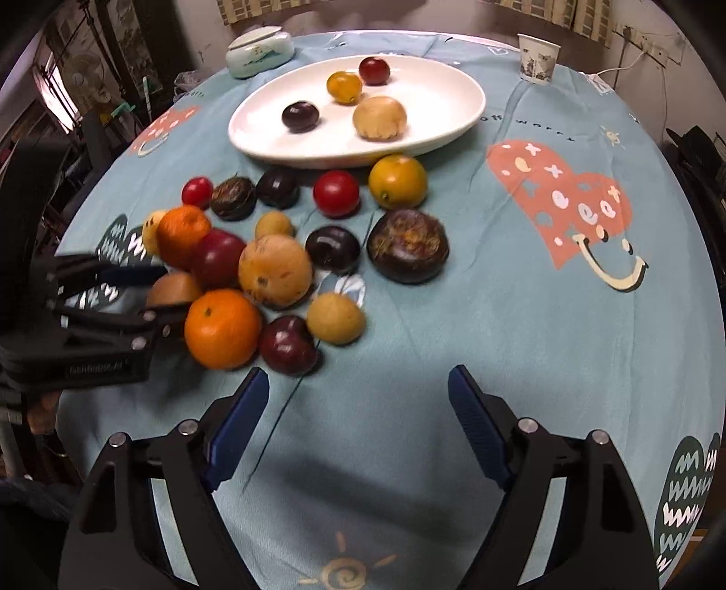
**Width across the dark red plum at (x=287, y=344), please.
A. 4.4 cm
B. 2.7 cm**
B. 2.7 cm

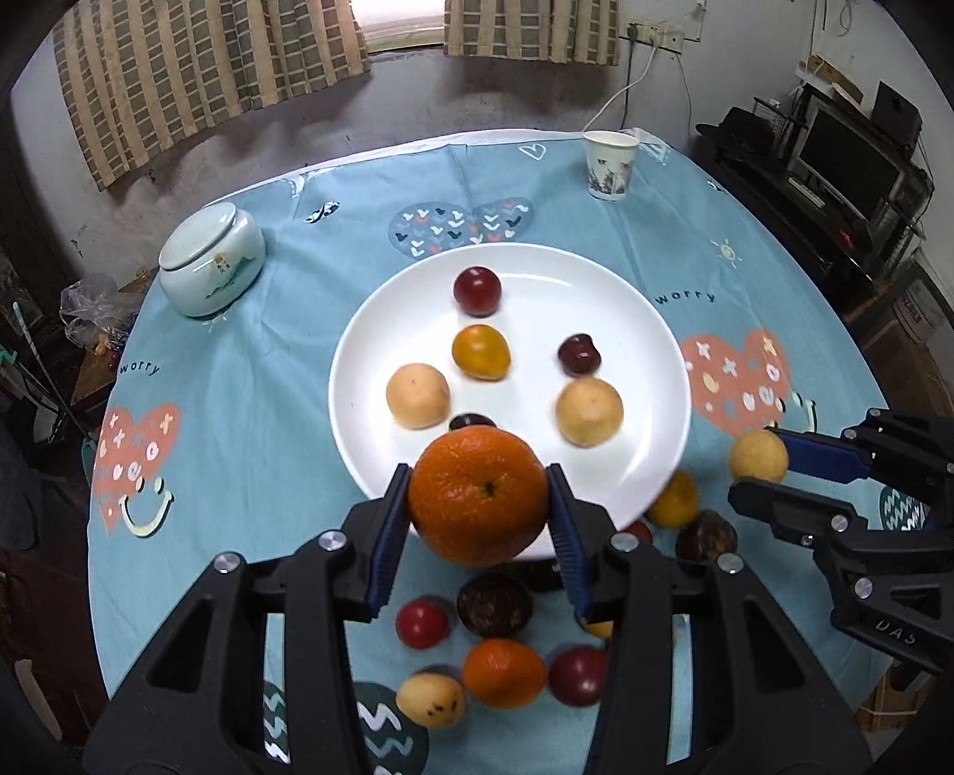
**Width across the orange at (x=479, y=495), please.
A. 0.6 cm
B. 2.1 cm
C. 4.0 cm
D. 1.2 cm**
C. 4.0 cm

